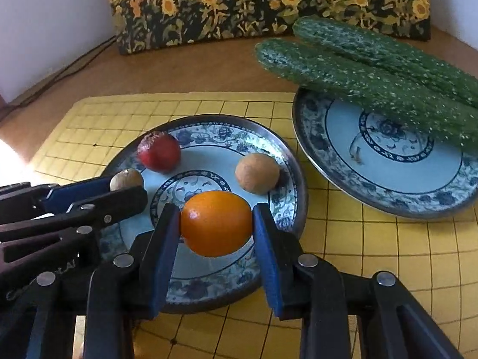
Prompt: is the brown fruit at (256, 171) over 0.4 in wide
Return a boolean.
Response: True

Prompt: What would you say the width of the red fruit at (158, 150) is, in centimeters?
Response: 3.1 cm.

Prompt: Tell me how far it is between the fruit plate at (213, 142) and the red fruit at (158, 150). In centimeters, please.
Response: 4.6 cm.

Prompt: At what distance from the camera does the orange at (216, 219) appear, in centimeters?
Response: 10.8 cm.

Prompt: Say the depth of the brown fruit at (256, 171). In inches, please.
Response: 6.0 in.

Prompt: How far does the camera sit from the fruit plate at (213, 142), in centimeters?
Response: 20.4 cm.

